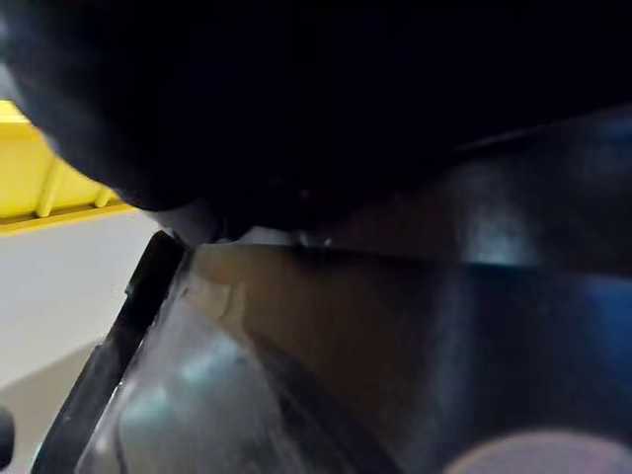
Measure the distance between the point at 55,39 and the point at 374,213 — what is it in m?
0.082

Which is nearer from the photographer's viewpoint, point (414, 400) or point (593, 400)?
point (593, 400)

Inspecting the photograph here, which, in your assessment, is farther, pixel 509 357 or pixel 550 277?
pixel 509 357

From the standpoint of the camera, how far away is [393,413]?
96mm

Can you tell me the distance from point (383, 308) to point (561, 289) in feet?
0.123

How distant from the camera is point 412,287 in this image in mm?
76

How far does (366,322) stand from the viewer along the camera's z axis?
8.2 centimetres

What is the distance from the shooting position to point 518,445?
7.9 centimetres

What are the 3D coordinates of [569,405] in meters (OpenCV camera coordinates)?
(0.069, 0.039, 0.080)

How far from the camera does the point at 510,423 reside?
0.084 meters

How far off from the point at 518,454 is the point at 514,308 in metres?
0.042

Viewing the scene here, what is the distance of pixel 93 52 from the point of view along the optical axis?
0.072 m

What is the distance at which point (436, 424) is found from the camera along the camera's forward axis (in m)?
0.090

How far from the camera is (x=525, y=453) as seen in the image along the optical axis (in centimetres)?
7.7

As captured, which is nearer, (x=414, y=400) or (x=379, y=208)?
(x=379, y=208)

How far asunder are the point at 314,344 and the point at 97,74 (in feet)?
0.286

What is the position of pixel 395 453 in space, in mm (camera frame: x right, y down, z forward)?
(26, 57, 88)

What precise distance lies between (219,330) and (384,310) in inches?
2.27

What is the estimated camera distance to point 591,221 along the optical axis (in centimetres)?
6.7

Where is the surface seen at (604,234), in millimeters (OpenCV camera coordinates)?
(64, -4, 66)

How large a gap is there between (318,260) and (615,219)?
0.224 feet
